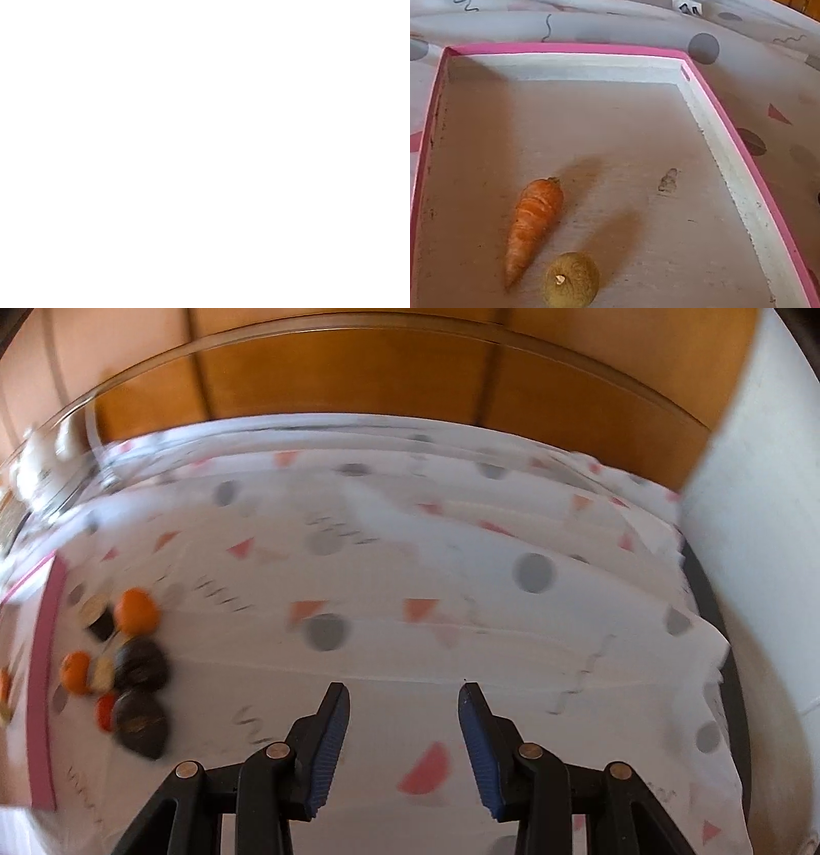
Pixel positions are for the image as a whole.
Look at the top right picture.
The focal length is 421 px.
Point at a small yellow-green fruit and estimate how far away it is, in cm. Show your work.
Position in the image: (571, 282)
Endpoints: (546, 270), (595, 295)
Apparent size = sqrt((595 - 546)^2 + (295 - 270)^2) = 55 px
True size: about 2.5 cm
Depth = focal length * true size / apparent size = 421 * 2.5 / 55 = 19.1 cm
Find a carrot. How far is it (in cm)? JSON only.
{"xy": [533, 229], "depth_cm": 20.6}
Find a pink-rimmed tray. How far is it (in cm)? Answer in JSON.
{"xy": [758, 190], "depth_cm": 22.5}
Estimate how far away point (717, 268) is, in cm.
21.7
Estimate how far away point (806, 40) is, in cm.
42.5
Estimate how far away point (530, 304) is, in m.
0.196
